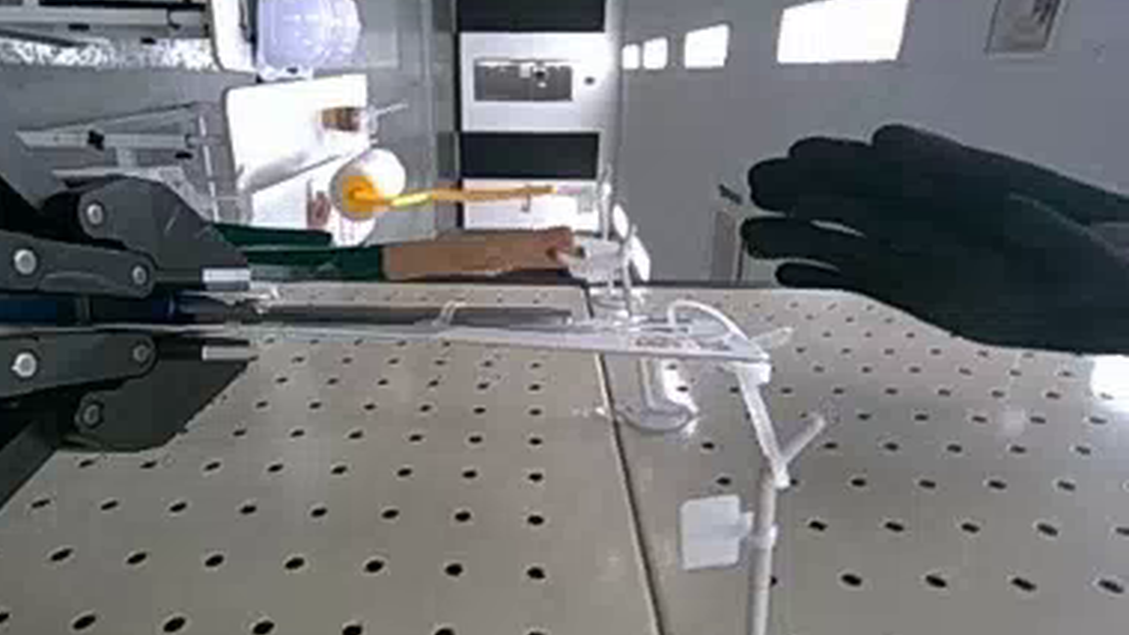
When you look at this picture and think about how far things are from the camera, which would you say is nearer, the dark glove at x=969, y=239 or the white tag at x=713, y=520? Answer in a sentence.
Checking the dark glove at x=969, y=239 against the white tag at x=713, y=520, the one with less depth is the white tag.
Hey, how wide's the white tag at x=713, y=520? Use inches. Answer in a sentence.
The real-world width of the white tag at x=713, y=520 is close to 0.6 inches.
Work out how far the dark glove at x=969, y=239 is from the white tag at x=713, y=520. Use inches. Answer in a sentence.
Measured point to point, the dark glove at x=969, y=239 and the white tag at x=713, y=520 are 7.9 inches apart.
